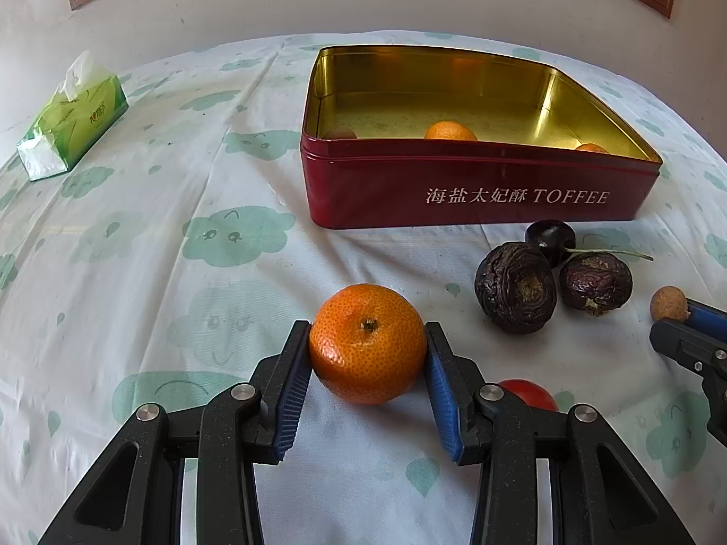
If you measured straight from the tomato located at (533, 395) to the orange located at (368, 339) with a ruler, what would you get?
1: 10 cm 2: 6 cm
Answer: 2
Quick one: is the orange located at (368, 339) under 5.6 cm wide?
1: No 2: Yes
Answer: 2
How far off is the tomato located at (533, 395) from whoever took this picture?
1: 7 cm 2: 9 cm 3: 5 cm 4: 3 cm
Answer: 2
